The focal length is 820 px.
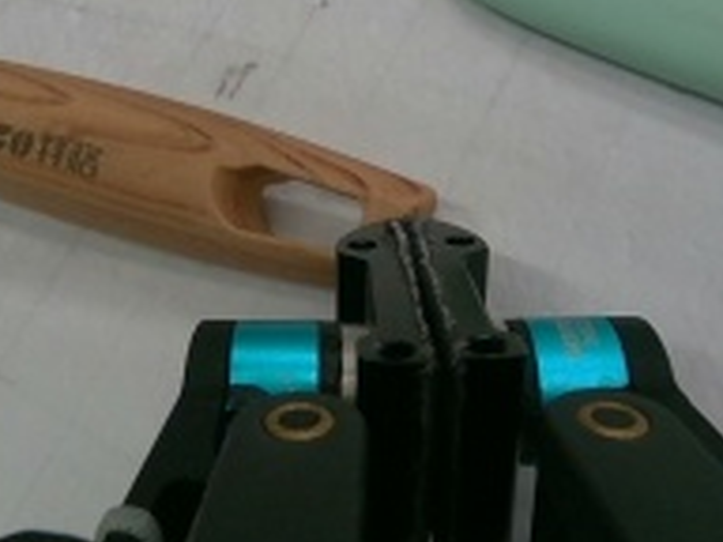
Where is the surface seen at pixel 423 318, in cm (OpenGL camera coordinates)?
(0.6, -0.5, -8.1)

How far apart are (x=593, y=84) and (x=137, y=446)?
0.085 meters

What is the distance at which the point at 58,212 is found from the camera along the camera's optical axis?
130mm

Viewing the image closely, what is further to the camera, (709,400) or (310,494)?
(709,400)

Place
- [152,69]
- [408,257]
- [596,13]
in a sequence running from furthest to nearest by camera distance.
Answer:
1. [152,69]
2. [596,13]
3. [408,257]

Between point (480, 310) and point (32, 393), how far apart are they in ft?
0.274

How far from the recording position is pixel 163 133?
12.0 centimetres

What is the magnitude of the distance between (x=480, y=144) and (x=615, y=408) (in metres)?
0.061

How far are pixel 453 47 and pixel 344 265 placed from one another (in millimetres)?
55

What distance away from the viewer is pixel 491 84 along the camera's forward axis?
12.5 centimetres

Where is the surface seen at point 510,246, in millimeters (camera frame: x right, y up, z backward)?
(20, 3, -113)

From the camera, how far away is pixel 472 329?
7.6cm

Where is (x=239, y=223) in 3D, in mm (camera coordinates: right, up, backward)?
(-18, 7, -120)

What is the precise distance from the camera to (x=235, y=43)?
0.147 meters

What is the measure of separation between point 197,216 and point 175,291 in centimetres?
1.6

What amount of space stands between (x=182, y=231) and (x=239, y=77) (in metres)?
0.036

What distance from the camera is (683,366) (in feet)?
0.326

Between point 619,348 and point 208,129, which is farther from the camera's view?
point 208,129

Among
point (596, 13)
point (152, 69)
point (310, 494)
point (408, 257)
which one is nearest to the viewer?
point (310, 494)

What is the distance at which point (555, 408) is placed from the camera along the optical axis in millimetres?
69

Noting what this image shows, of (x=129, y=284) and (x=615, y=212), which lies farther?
(x=129, y=284)

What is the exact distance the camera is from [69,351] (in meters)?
0.130

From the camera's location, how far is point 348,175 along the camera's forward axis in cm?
10.7
